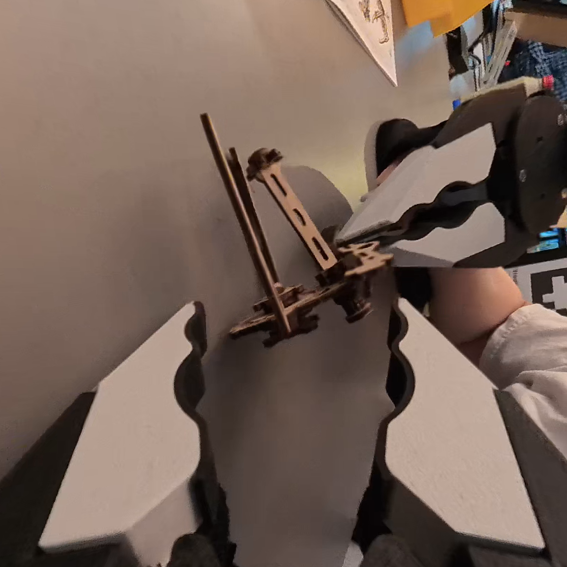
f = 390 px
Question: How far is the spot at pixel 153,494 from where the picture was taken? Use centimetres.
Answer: Around 6.4 centimetres.

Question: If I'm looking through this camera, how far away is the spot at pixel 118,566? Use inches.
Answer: Approximately 2.2 inches.

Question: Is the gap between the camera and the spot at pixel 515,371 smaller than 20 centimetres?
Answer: Nope

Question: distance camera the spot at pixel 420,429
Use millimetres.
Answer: The depth is 75 millimetres.

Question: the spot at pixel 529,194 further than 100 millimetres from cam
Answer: Yep

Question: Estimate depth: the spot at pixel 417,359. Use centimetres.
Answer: Somewhere near 9.7 centimetres.

